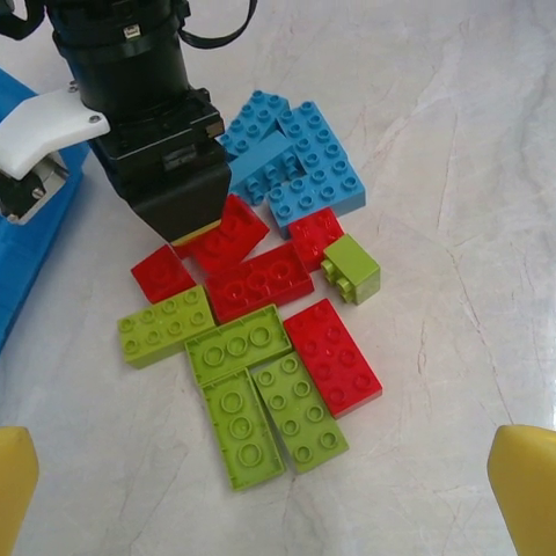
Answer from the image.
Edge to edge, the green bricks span 31 millimeters.
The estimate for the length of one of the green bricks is 63 millimeters.
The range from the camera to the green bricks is 271 millimeters.
